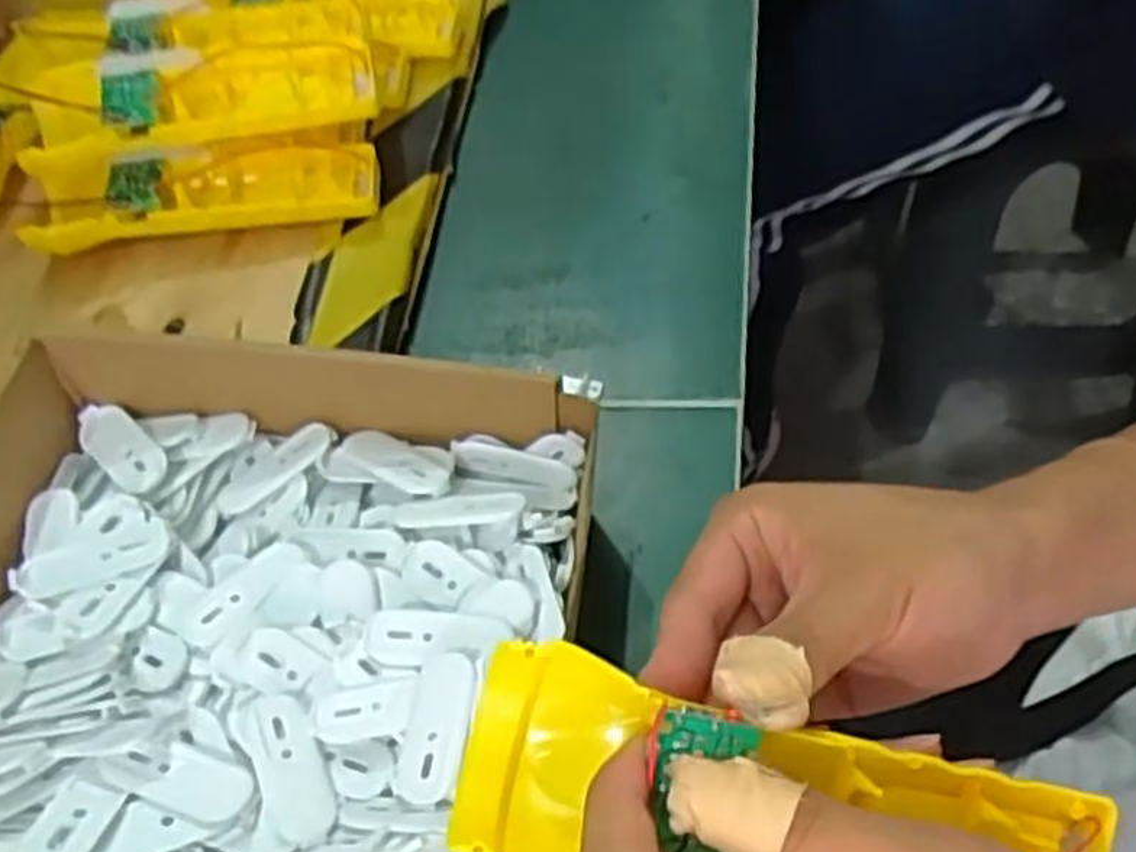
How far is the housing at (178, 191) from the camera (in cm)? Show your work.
Edges: (19, 228), (381, 187)
Actual size ~ 17.6 cm
Size in the image = sqrt((381 - 19)**2 + (228 - 187)**2) = 364 px
Focal length ~ 1030 px
Depth = focal length * actual size / size in the image = 1030 * 17.6 / 364 = 49.8 cm
